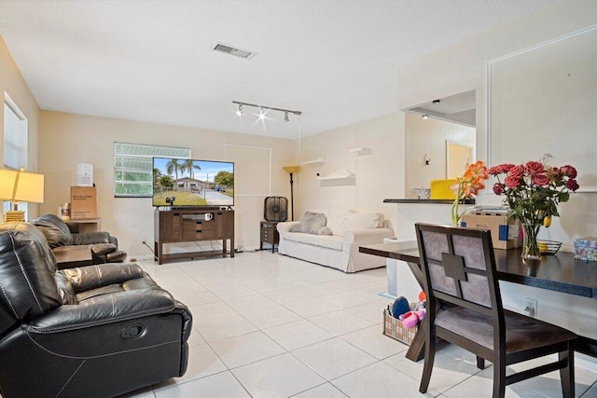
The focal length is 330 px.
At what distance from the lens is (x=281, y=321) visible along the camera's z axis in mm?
2867

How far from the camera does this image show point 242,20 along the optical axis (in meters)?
2.49

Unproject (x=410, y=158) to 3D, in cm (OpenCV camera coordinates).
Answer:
(166, -59, 489)

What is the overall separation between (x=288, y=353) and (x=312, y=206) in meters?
4.74

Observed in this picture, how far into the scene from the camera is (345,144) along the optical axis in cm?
612

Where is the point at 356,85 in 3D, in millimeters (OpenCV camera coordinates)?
(692, -1351, 3920)

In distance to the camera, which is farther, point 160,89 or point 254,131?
point 254,131

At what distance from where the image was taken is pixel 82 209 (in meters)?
4.90

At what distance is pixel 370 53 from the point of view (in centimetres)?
307

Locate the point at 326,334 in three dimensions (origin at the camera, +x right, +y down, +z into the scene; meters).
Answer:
(0.22, 1.06, 2.60)

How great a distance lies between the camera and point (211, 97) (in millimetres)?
4371

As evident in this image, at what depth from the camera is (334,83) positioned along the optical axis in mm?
3854

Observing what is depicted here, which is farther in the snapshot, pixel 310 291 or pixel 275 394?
pixel 310 291

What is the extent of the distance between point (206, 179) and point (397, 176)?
3.26 m

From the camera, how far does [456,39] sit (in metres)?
2.84

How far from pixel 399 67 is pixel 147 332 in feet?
10.5

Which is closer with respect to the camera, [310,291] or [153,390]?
[153,390]

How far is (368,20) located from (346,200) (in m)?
3.84

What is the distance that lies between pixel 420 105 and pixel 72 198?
4.86 m

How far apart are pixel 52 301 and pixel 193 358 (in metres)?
1.00

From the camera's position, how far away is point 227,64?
332 centimetres

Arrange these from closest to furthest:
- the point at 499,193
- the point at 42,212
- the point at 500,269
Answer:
1. the point at 500,269
2. the point at 499,193
3. the point at 42,212

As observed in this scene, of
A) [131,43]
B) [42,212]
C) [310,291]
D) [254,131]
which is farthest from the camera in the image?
[254,131]
